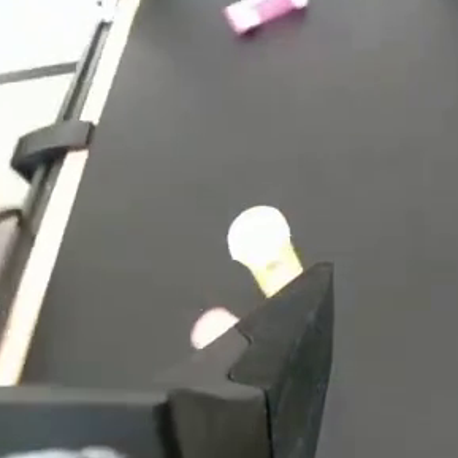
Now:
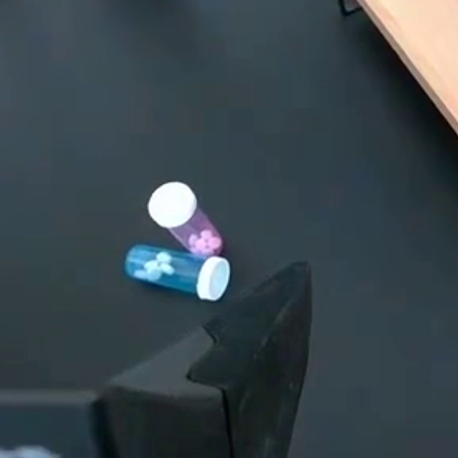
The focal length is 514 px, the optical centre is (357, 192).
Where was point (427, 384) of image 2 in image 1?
out of view
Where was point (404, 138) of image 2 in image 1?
out of view
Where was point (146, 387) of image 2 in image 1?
on the gripper
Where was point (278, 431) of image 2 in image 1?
on the gripper
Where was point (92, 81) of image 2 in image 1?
[457, 25]
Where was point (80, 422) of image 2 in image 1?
on the gripper
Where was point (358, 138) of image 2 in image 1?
out of view
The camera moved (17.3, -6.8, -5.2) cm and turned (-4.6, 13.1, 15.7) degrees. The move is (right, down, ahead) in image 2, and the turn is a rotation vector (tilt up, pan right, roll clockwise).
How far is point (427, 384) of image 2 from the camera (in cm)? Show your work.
Match in image 1: out of view, so can't triangulate
Depth ≈ 28.5 cm
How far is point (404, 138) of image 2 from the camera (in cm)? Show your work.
Match in image 1: out of view, so can't triangulate
Depth ≈ 37.0 cm
